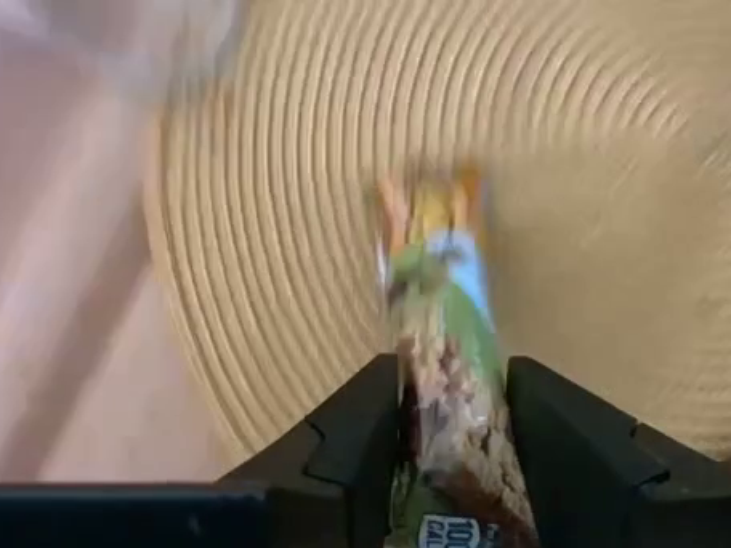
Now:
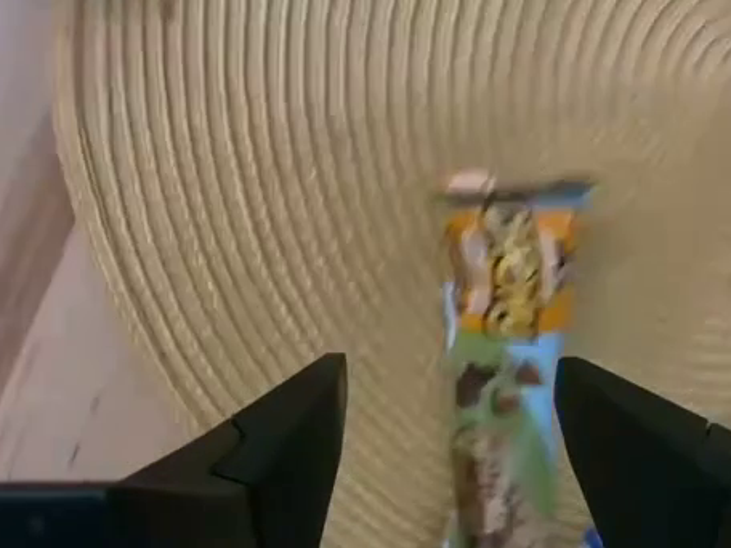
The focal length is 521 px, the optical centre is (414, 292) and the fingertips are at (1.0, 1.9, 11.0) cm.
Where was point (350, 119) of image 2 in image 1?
[360, 182]
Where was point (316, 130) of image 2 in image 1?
[334, 192]
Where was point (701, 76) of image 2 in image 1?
[650, 132]
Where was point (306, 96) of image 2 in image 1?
[328, 166]
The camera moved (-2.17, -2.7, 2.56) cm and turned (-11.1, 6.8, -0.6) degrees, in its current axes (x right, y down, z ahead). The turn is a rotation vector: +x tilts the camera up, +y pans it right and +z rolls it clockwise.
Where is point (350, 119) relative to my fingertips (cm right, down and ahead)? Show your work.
Match in image 1: (360, 182)
Lens distortion: small
Corrected for the turn = (360, 182) rotated by (11.1, -6.8, 0.6) degrees = (292, 66)
Parallax in x = 292 − 350 = -58 px
Pixels from centre = 292 − 414 = -122 px
Depth = (focal length × move right − pixels from centre × move ahead) ÷ parallax = (521 × (-2.17) − (-122) × 2.56) ÷ (-58) = (-1130.57 − (-312.32)) ÷ (-58) = -818.25 ÷ (-58) = 14.1 cm
Right of the camera = (x − centre x) × depth ÷ focal length = (350 − 414) × 14.1 ÷ 521 = -1.7 cm
Down from the camera = (y − centre y) × depth ÷ focal length = (119 − 292) × 14.1 ÷ 521 = -4.7 cm
Offset = (right, down, depth) − fingertips = (-1.7, -4.7, 14.1) − (1.0, 1.9, 11.0) = (-2.7, -6.6, 3.1) cm
Is that point where the fingertips would close? no
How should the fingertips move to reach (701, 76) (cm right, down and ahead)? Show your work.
Match in image 1: (650, 132)
Lens distortion: small
Corrected for the turn = (650, 132) rotated by (11.1, -6.8, 0.6) degrees = (597, 26)
Parallax in x = 597 − 701 = -104 px
Pixels from centre = 597 − 414 = 183 px
Depth = (focal length × move right − pixels from centre × move ahead) ÷ parallax = (521 × (-2.17) − 183 × 2.56) ÷ (-104) = (-1130.57 − 468.48) ÷ (-104) = -1599.05 ÷ (-104) = 15.4 cm
Right of the camera ≈ 8.6 cm
Down from the camera ≈ -6.5 cm
Offset = (right, down, depth) − fingertips = (8.6, -6.5, 15.4) − (1.0, 1.9, 11.0) = (7.6, -8.4, 4.4) cm
Is that point where the fingertips would close? no
